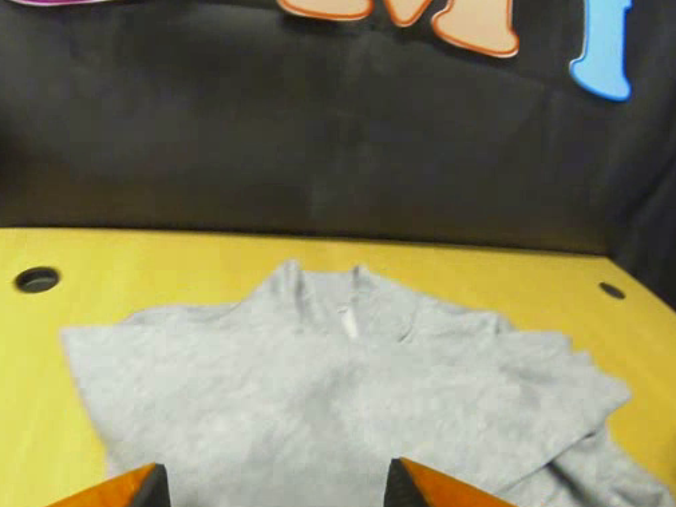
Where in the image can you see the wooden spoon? There isn't a wooden spoon in this view.
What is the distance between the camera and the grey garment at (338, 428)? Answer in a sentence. Its depth is about 22.6 centimeters.
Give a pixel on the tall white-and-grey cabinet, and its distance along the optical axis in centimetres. No tall white-and-grey cabinet in view, so I can't say.
